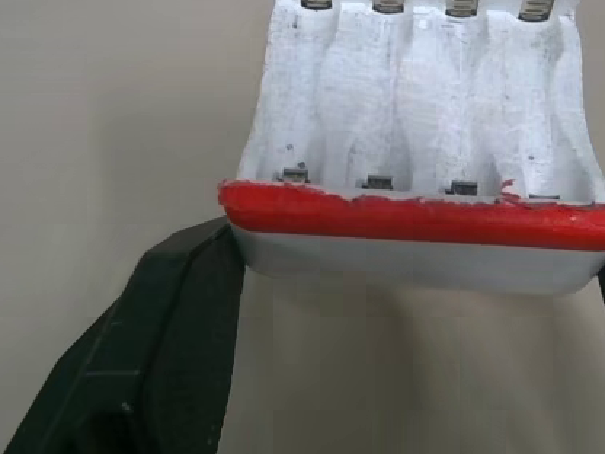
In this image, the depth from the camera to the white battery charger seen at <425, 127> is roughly 98 mm.
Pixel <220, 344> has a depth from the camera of 84 mm.
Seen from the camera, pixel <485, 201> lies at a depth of 82 mm.
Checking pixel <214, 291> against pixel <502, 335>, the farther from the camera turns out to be pixel <502, 335>.
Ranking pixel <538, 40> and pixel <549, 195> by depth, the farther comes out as pixel <538, 40>.
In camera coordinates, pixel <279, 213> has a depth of 86 mm.
